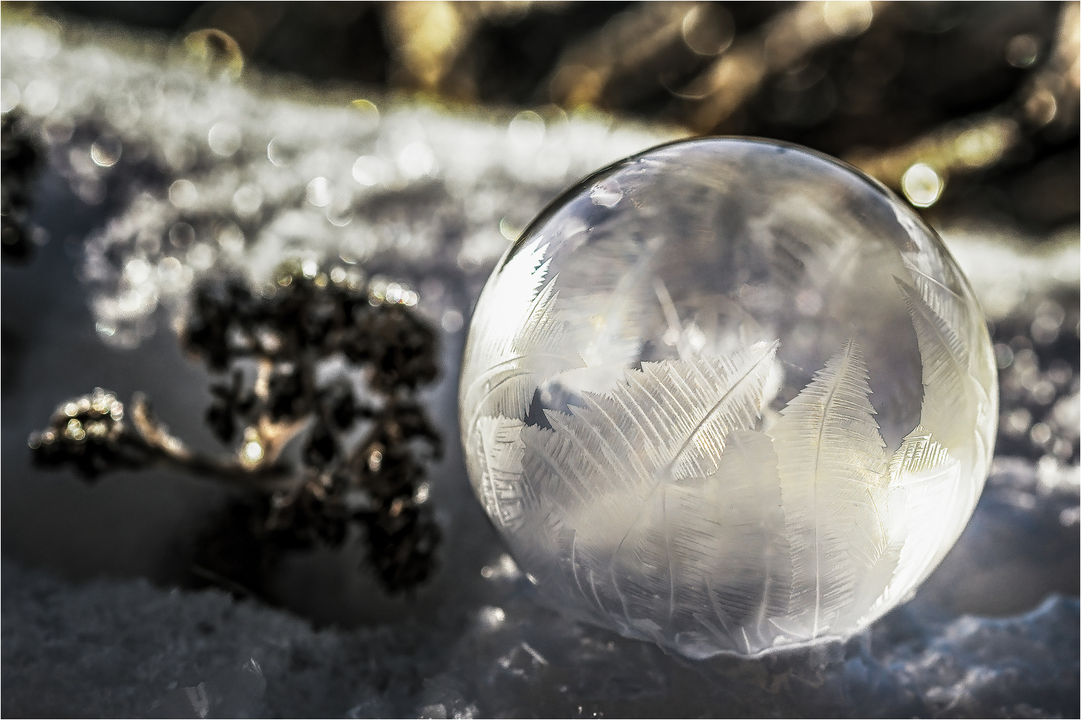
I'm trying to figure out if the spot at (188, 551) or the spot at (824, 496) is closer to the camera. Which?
The spot at (824, 496)

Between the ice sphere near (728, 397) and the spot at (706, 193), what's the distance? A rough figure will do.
3 cm

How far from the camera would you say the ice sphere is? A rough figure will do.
14 cm

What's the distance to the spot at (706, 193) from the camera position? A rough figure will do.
15 cm

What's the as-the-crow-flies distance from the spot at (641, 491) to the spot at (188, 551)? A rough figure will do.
9 cm

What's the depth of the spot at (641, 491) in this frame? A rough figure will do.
14 cm

